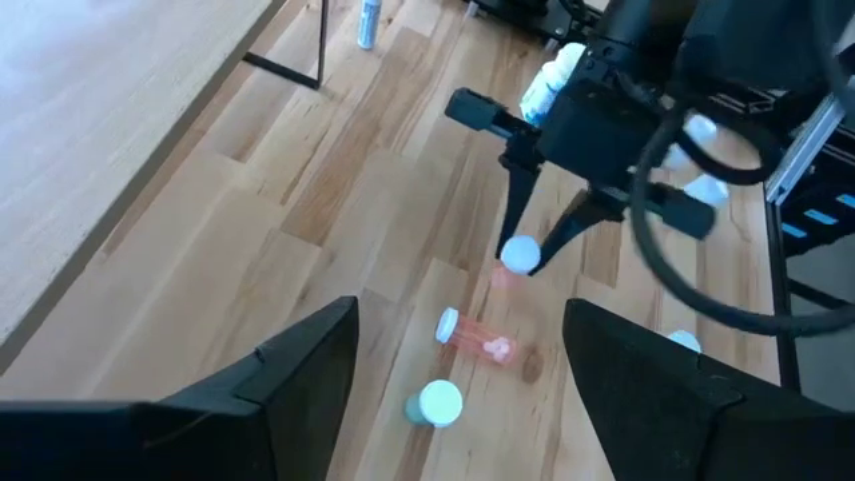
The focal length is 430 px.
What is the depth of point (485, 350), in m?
0.347
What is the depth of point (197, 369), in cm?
29.4
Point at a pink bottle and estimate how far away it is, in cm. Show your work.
Position in the image: (461, 333)
Edges: (440, 321), (512, 359)
Size in pixels = √((512 − 440)² + (359 − 321)²) = 81 px
Real size ≈ 6.8 cm
Distance from the camera = focal length × real size / size in pixels = 430 × 6.8 / 81 = 36.1 cm
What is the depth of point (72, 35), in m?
0.207
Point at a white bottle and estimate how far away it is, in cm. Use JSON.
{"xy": [556, 71], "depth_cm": 41.3}
